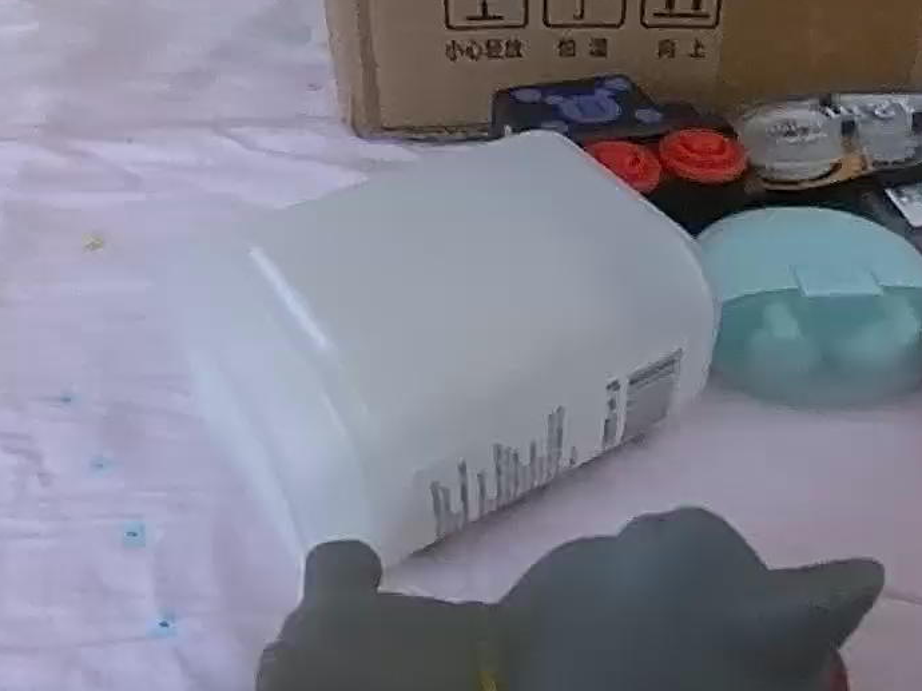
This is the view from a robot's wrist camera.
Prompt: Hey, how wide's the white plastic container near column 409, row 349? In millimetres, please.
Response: about 86 mm

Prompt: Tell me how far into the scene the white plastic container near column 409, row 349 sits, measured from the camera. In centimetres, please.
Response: about 15.1 cm

